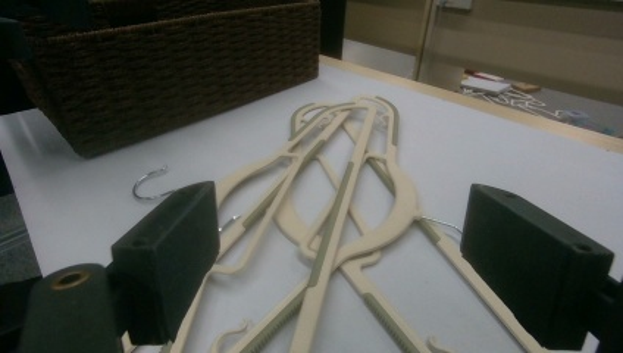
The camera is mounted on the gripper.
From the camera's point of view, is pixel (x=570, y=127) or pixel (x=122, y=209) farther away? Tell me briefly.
Pixel (x=570, y=127).

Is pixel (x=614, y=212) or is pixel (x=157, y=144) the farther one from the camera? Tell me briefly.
The farther one is pixel (x=157, y=144).

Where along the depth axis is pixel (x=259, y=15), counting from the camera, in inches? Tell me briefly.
Roughly 16.8 inches.

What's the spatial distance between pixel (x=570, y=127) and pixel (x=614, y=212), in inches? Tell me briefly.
~8.5 inches

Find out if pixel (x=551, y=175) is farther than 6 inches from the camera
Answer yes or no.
yes

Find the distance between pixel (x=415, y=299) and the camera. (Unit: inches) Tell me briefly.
The camera is 8.4 inches from pixel (x=415, y=299).

